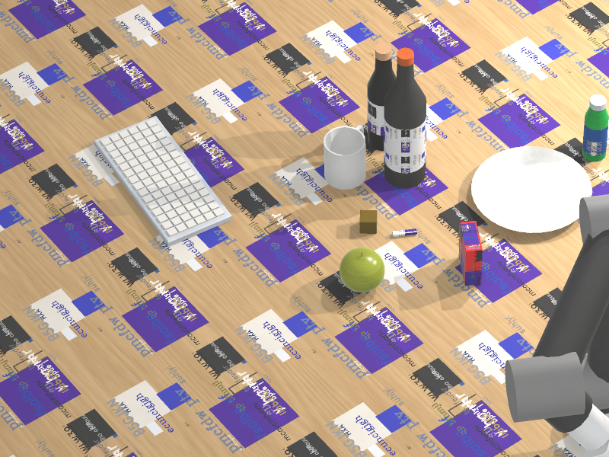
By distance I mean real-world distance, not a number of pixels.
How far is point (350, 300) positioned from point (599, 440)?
2.542 ft

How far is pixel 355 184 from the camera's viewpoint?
492.1 centimetres

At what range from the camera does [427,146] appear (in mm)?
4995

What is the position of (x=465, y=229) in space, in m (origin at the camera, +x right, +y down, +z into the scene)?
(0.282, 0.002, 4.725)

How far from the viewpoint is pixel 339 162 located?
4.88 meters

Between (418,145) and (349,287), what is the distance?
0.31 m

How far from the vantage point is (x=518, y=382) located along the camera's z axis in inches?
157.59

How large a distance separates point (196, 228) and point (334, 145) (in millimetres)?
305

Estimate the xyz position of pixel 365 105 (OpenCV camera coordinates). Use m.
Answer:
(0.115, -0.231, 5.074)

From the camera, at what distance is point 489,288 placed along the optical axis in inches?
187.01

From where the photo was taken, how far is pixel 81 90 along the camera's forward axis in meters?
5.12

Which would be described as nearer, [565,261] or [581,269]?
[581,269]

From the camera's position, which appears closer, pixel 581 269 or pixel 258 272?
pixel 581 269

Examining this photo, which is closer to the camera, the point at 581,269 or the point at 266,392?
the point at 581,269

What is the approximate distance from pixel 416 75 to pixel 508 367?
1199mm

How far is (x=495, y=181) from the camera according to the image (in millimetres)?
4918

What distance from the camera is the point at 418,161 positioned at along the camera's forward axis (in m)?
4.88
